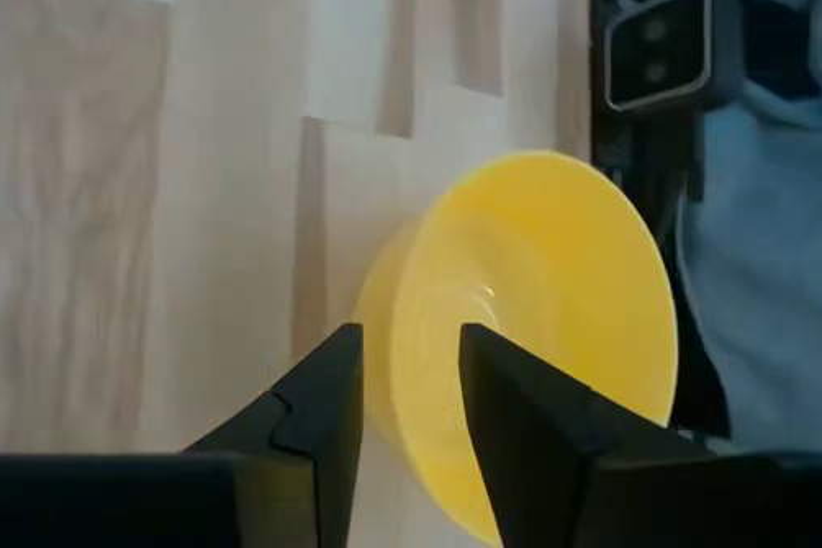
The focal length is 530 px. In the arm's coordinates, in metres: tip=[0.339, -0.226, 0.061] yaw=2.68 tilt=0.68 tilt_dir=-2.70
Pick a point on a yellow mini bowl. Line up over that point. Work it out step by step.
Yellow mini bowl: pixel (544, 319)
Spot straight below the gripper: (302, 350)
Error right in the picture ~ 0.099 m
Error up in the picture ~ 0.012 m
Picture right, in the arm's axes = (cos(yaw), sin(yaw)) = (cos(2.68), sin(2.68)) = (-0.895, 0.445)
Picture up, in the arm's axes = (-sin(yaw), cos(yaw)) = (-0.445, -0.895)
Move = error right * picture right + error up * picture up = 0.099 * (-0.895, 0.445) + 0.012 * (-0.445, -0.895) = (-0.094, 0.033) m
Target = tip + move = (0.339, -0.226) + (-0.094, 0.033) = (0.245, -0.193) m
Length of the move = sqrt((-0.094)**2 + 0.033**2) = 0.100 m
Lined up to begin with (within 0.02 m)? 0.100 >= 0.02, so no
